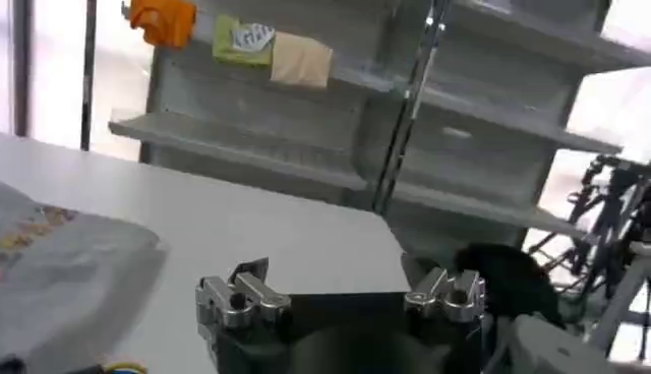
depth check: the shirt at (61, 275) beyond pixel (66, 121)? no
